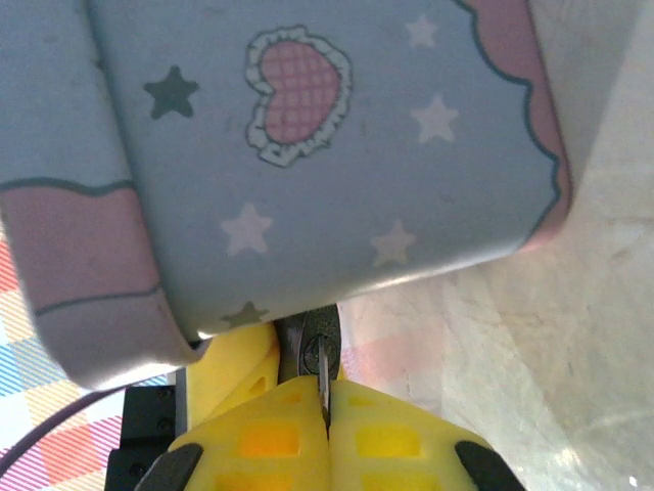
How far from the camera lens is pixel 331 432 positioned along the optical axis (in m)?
0.066

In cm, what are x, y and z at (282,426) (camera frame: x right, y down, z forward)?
(-0.7, 3.1, 7.0)

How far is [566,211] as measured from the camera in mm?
62

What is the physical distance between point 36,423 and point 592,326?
0.883 meters

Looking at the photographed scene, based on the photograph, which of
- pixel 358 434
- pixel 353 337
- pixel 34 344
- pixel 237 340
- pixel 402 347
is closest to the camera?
pixel 358 434

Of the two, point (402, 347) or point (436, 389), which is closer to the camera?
point (436, 389)

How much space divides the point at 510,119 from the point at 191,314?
0.055 m

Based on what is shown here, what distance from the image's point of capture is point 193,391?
0.120 meters

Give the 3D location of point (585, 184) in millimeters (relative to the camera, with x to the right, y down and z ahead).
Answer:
(38, -9, 58)

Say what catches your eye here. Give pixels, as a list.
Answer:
- key (323, 368)

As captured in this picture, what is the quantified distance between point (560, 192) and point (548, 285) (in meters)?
0.019

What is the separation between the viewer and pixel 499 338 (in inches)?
3.61

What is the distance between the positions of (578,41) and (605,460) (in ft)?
0.218

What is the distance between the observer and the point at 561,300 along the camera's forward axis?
0.068 metres

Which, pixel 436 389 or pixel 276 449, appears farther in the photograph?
pixel 436 389

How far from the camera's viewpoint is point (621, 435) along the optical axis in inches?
2.46

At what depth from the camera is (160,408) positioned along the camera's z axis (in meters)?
0.168

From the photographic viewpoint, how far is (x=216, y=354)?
122 millimetres
